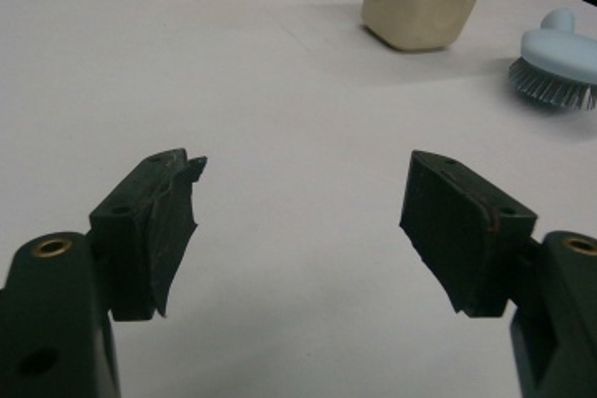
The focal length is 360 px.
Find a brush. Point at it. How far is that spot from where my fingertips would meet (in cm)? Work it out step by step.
Where the fingertips would meet: at (296, 183), depth ≈ 10.8 cm
Brush: at (566, 63), depth ≈ 26.4 cm
Ahead = object depth − fingertip depth = 26.4 − 10.8 = 15.6 cm
Right of the fingertips ≈ 20.6 cm
Down from the fingertips ≈ -9.5 cm
Straight-line distance = √(ahead² + right² + down²) = √(15.6² + 20.6² + (-9.5)²) = 27.5 cm
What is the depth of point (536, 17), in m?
0.47
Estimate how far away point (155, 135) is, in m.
0.21
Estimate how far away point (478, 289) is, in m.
0.08
